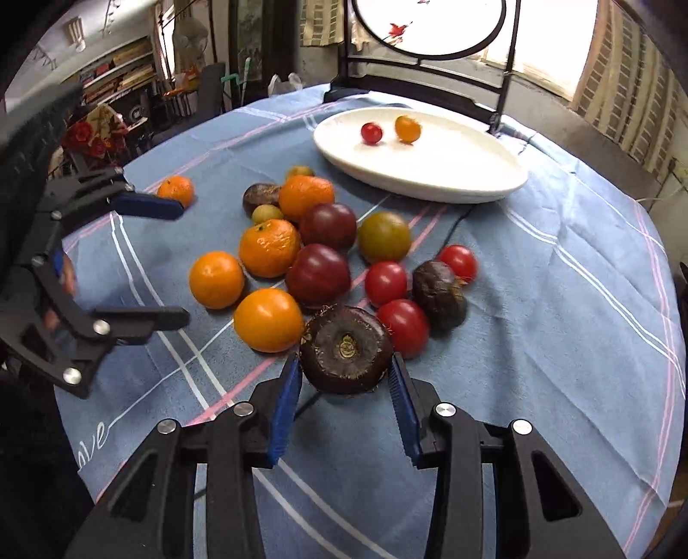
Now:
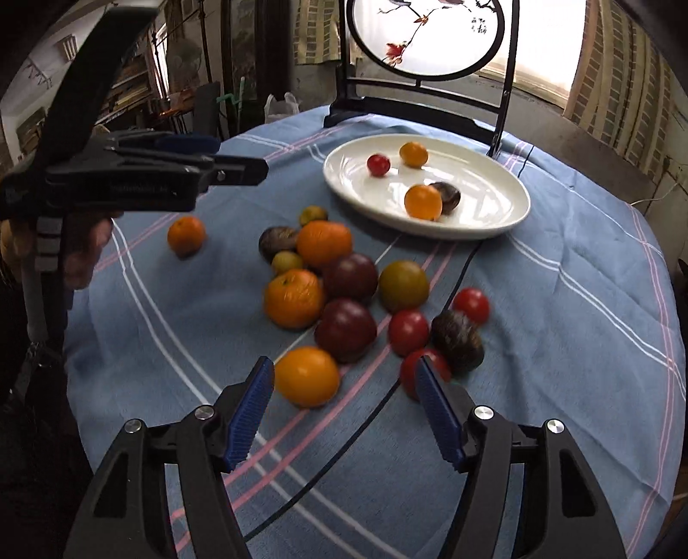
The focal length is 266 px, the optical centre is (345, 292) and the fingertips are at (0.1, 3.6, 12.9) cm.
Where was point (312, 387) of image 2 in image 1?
[274, 331]
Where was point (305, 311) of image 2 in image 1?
[277, 257]
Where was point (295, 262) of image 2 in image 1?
[275, 213]
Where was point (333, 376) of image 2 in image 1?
[297, 319]
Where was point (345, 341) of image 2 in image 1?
[315, 286]
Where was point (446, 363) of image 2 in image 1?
[425, 318]
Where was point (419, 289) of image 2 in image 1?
[399, 241]
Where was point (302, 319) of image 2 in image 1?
[275, 266]
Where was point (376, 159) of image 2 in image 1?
[369, 127]
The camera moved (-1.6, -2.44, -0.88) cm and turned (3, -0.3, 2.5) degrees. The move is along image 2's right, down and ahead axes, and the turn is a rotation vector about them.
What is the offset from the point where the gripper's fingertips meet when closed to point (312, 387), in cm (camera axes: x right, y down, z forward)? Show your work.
Same point in image 1: (274, 331)
Lens distortion: too large to triangulate
Estimated depth ≈ 13.7 cm
Right of the camera ≈ -1.8 cm
Down from the camera ≈ 5.2 cm
From the fingertips = (right, down, depth) − fingertips = (-1.8, 5.2, 13.7) − (0.1, 3.6, 12.9) = (-1.9, 1.6, 0.8) cm
Between the fingers? maybe
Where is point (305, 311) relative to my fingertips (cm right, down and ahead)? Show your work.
Same point in image 1: (277, 257)
Lens distortion: small
Without the rotation = (277, 257) rotated by (-3, 0.3, -2.5) degrees = (278, 274)
Shift in y = 274 − 311 = -37 px
Pixels from centre = 274 − 292 = -18 px
Depth = (focal length × move down − pixels from centre × move ahead) ÷ shift = (266 × (-2.44) − (-18) × (-0.88)) ÷ (-37) = (-649.04 − 15.84) ÷ (-37) = -664.88 ÷ (-37) = 18.0 cm
Right of the camera = (x − centre x) × depth ÷ focal length = (305 − 345) × 18.0 ÷ 266 = -2.7 cm
Down from the camera = (y − centre y) × depth ÷ focal length = (311 − 292) × 18.0 ÷ 266 = 1.3 cm
From the fingertips = (right, down, depth) − fingertips = (-2.7, 1.3, 18.0) − (0.1, 3.6, 12.9) = (-2.8, -2.3, 5.1) cm
Between the fingers? no
